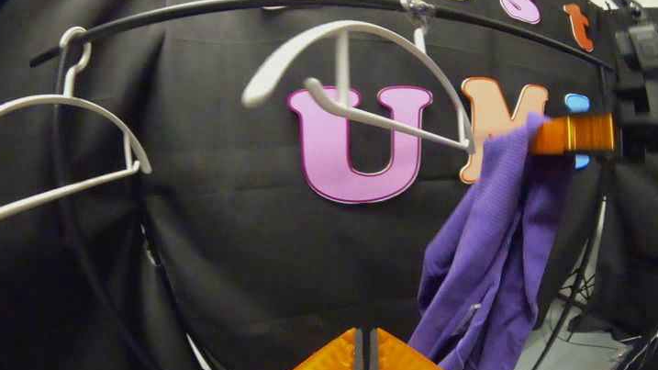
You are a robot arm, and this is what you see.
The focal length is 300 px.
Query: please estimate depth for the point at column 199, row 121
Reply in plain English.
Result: Measured from the camera, the point at column 199, row 121 is 52.9 cm away.
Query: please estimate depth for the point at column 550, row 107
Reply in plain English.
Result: The point at column 550, row 107 has a depth from the camera of 64.4 cm.
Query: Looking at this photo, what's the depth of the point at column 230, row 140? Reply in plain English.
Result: Measured from the camera, the point at column 230, row 140 is 55.6 cm away.
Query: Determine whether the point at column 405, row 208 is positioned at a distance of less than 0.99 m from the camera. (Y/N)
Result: Y
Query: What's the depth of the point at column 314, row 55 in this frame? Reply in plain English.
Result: Measured from the camera, the point at column 314, row 55 is 57.2 cm away.
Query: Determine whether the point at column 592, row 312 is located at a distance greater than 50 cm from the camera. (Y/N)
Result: Y
